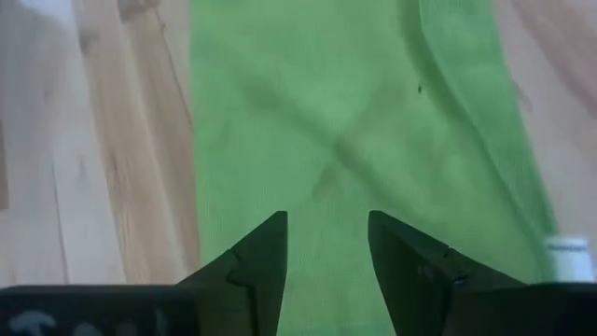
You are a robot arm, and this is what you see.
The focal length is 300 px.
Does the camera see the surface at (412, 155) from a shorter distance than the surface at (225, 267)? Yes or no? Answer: no
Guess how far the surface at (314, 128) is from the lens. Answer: Estimated at 20.0 cm.
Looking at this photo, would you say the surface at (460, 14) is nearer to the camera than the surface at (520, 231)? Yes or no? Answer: no
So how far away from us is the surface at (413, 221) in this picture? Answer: Roughly 17.3 cm from the viewpoint.
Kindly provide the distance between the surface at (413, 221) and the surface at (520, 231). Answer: Close to 5.5 cm.
